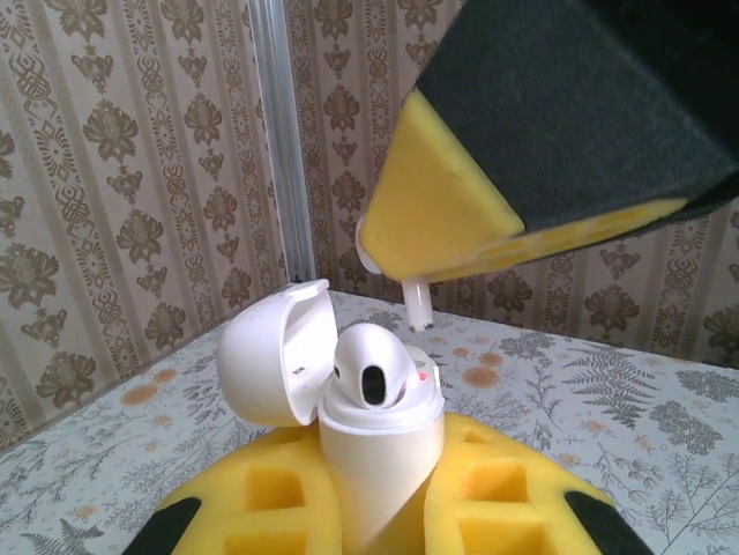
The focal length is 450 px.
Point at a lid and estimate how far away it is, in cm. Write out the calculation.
Location: (275, 349)
Opposite edges: (277, 293), (277, 426)
Span in pixels = 426 − 293 = 133 px
Real span ≈ 2.1 cm
Depth = focal length × real span / span in pixels = 450 × 2.1 / 133 = 7.1 cm
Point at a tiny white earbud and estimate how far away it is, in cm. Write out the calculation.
Location: (373, 363)
Opposite edges: (336, 346), (403, 385)
Span in pixels = √((403 − 336)² + (385 − 346)²) = 78 px
Real span ≈ 1.2 cm
Depth = focal length × real span / span in pixels = 450 × 1.2 / 78 = 6.9 cm
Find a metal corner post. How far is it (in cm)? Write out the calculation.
Location: (291, 168)
Opposite edges: (268, 141), (299, 138)
Span in pixels = √((299 − 268)² + (141 − 138)²) = 31 px
Real span ≈ 5.4 cm
Depth = focal length × real span / span in pixels = 450 × 5.4 / 31 = 78.4 cm
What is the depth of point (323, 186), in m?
0.80
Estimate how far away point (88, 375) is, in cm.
56.5
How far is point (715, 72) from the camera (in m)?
0.07
